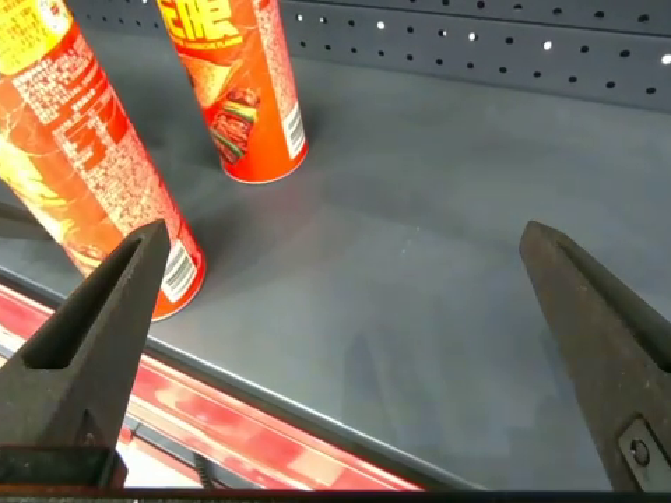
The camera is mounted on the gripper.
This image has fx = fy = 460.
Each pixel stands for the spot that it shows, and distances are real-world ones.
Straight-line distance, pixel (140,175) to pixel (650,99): 341 millimetres.
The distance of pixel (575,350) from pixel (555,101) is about 308 millimetres.
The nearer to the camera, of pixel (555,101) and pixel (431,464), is pixel (431,464).
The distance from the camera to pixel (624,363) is 83 millimetres.
